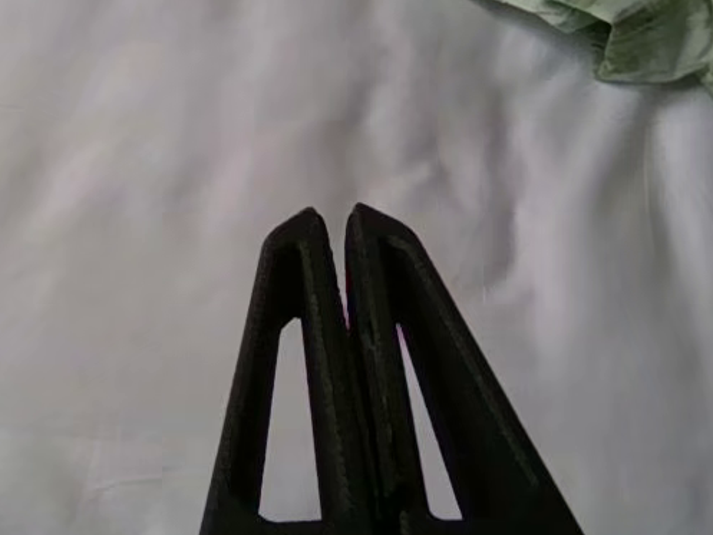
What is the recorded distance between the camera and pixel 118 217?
0.361 meters

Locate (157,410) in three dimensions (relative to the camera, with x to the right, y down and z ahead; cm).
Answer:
(-6.9, 5.0, 31.5)

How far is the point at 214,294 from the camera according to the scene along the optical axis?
13.66 inches

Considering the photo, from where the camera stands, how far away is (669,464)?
0.334m

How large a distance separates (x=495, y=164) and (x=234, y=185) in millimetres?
114

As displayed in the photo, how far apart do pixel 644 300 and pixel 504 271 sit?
0.054 m

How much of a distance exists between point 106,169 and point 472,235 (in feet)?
0.498

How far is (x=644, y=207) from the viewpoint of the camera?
0.406 metres

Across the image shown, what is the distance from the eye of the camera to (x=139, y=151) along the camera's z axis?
0.384 m

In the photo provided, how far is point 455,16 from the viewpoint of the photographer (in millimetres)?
476

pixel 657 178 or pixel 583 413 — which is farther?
pixel 657 178

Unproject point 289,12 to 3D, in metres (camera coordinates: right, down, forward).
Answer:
(-0.034, -0.125, 0.459)

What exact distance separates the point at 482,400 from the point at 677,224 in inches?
12.75

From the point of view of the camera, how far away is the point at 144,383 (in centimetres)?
32.0

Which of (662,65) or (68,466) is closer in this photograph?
(68,466)

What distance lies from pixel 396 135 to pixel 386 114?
0.044 feet

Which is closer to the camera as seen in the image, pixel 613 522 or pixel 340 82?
pixel 613 522

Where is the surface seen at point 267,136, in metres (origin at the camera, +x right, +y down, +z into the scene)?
(-0.039, -0.056, 0.401)

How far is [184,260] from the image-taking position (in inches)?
13.93

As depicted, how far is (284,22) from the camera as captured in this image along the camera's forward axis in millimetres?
453

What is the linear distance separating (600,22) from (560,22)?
1.8 centimetres
